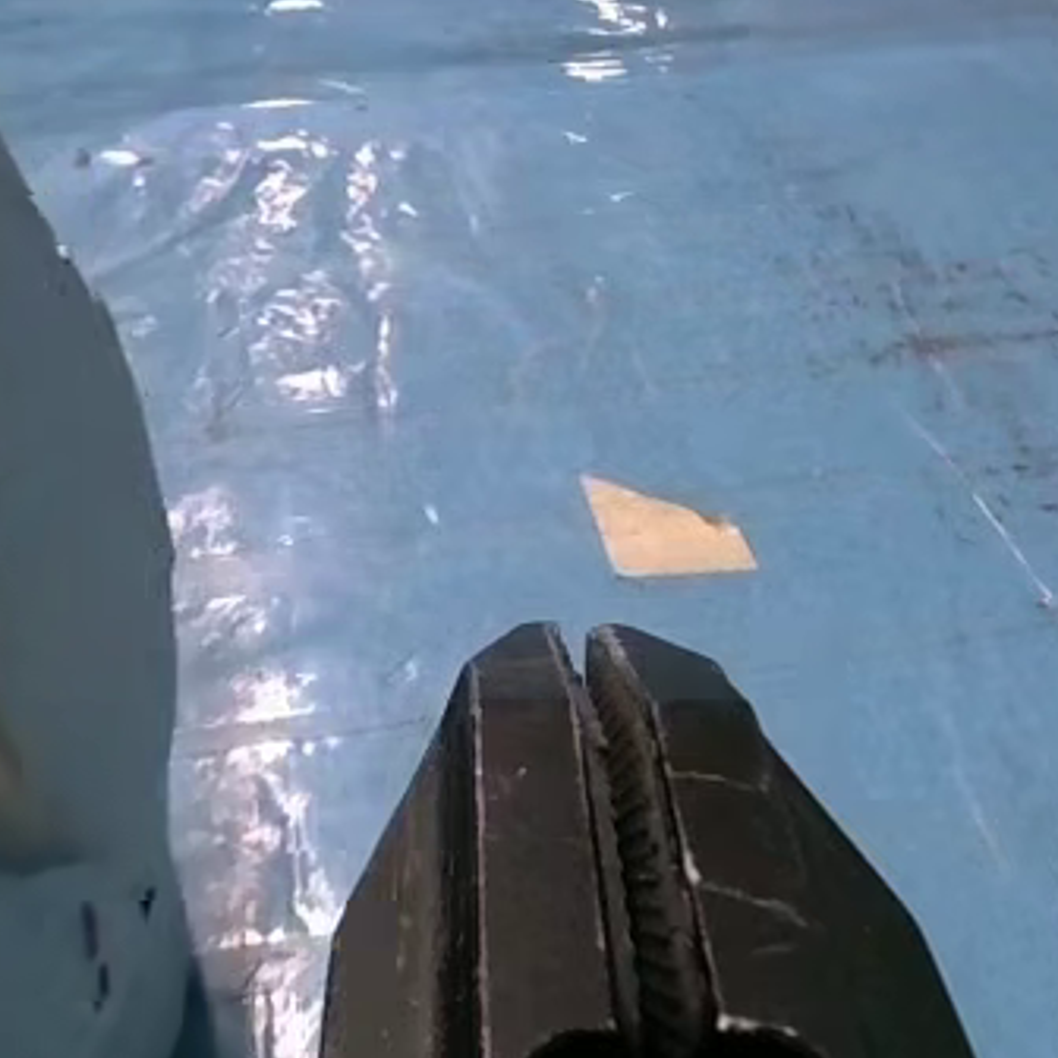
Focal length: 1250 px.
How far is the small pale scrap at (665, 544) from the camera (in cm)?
22.2
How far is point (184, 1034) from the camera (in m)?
0.15
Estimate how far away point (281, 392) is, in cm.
26.0
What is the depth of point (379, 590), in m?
0.21
